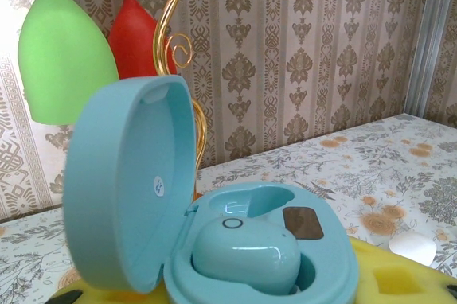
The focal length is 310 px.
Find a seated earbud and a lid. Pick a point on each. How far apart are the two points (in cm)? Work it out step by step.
Seated earbud: at (253, 252), depth ≈ 5.6 cm
Lid: at (130, 175), depth ≈ 6.4 cm
Gap across the image ≈ 2.9 cm
Depth gap = 6.4 - 5.6 = 0.8 cm
Straight-line distance = sqrt(gap across the image^2 + depth gap^2) = sqrt(2.9^2 + 0.8^2) = 3.0 cm
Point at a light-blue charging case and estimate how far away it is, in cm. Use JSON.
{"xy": [133, 222], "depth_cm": 6.3}
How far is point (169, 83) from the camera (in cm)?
7.4
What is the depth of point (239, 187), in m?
0.10
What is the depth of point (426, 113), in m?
0.88
